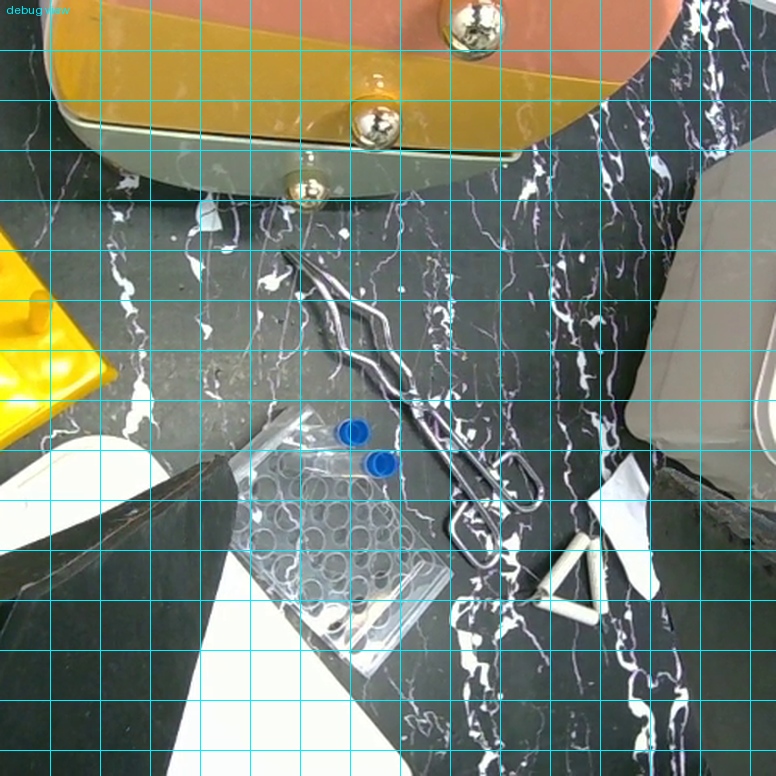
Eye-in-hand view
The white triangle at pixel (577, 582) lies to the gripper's right.
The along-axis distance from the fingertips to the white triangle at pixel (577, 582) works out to 5.2 in.
